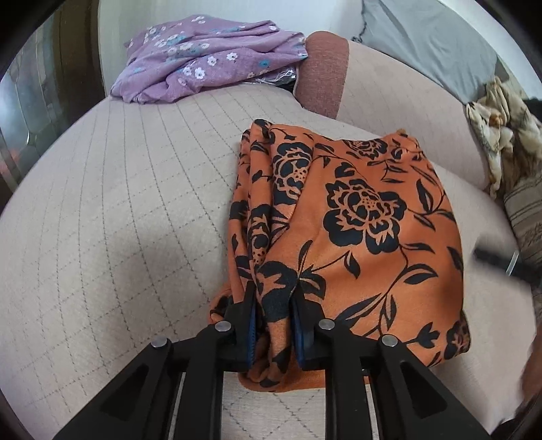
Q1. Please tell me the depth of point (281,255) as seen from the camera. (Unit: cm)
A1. 11.3

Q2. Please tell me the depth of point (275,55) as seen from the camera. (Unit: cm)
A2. 33.7

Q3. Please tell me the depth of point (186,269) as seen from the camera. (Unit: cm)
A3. 15.4

